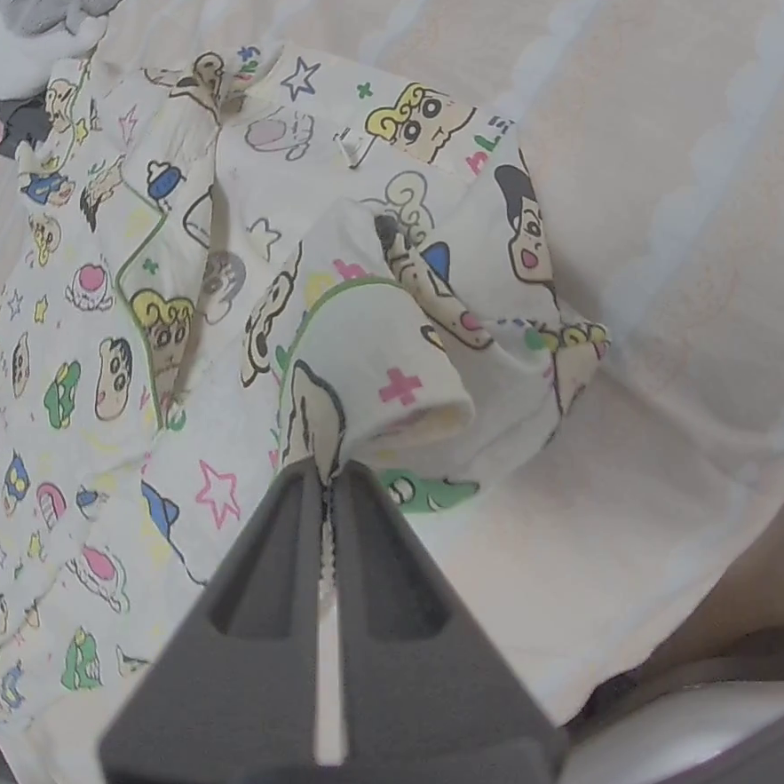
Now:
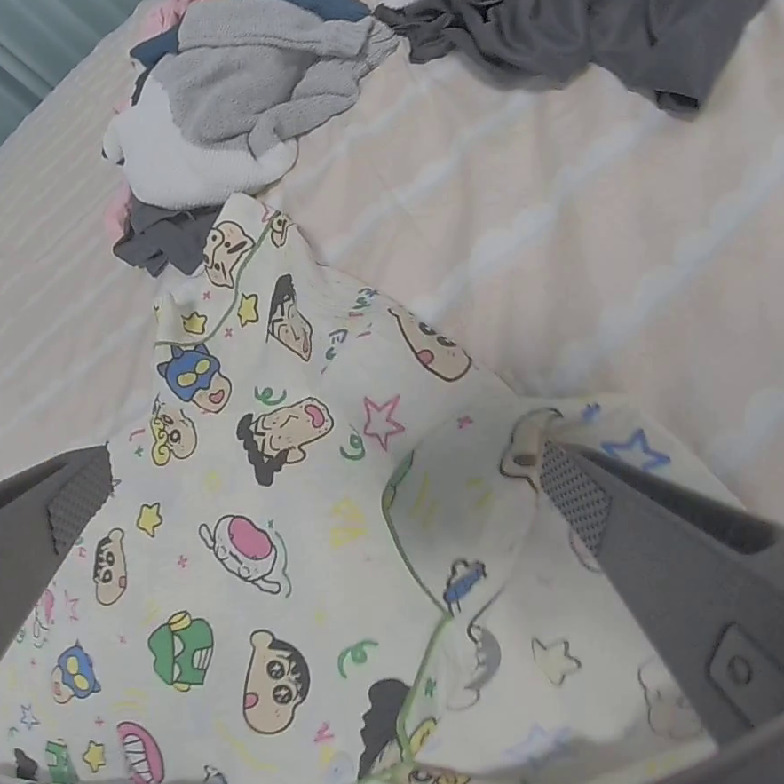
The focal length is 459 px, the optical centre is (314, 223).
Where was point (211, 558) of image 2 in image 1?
[73, 308]
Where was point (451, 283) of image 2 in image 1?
[192, 43]
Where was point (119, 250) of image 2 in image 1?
[1, 150]
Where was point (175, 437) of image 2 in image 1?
[49, 238]
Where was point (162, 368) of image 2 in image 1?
[27, 190]
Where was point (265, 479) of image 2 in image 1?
[94, 225]
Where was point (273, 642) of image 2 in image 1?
[111, 344]
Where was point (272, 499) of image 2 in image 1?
[98, 237]
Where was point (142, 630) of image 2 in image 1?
[41, 398]
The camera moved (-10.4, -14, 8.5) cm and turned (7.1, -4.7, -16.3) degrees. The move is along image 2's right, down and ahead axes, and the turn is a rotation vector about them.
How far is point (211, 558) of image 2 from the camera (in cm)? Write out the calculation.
Same point in image 1: (73, 308)
Lens distortion: too large to triangulate
Estimated depth ≈ 22.4 cm
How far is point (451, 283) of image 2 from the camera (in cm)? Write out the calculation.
Same point in image 1: (192, 43)
Lens distortion: too large to triangulate
Estimated depth ≈ 25.1 cm
